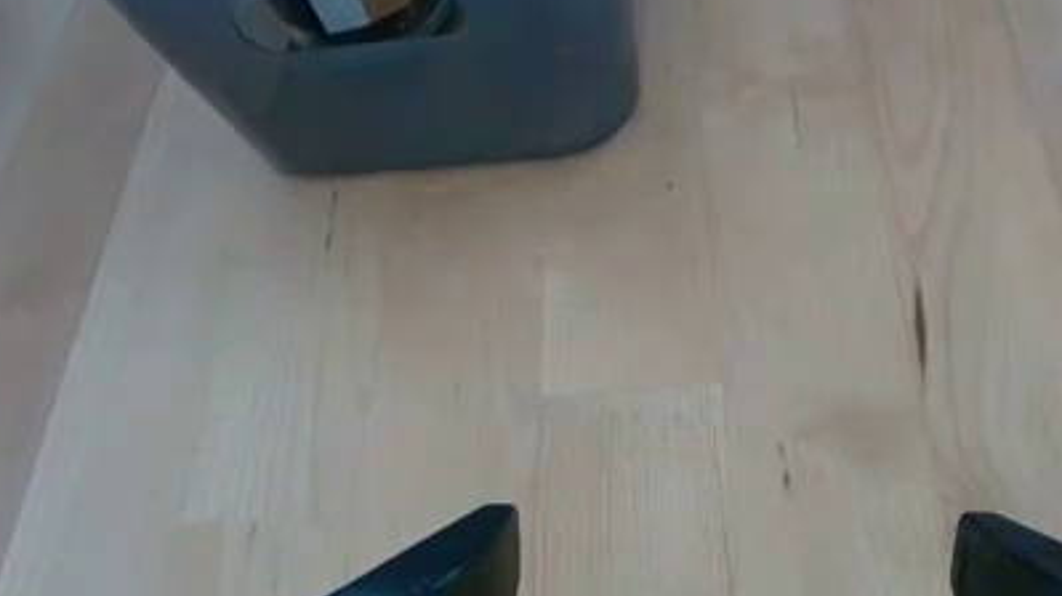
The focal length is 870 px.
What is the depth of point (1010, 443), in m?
0.199
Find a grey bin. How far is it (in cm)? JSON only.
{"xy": [512, 89], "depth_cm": 22.4}
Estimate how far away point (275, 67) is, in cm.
21.6
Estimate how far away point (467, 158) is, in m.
0.251
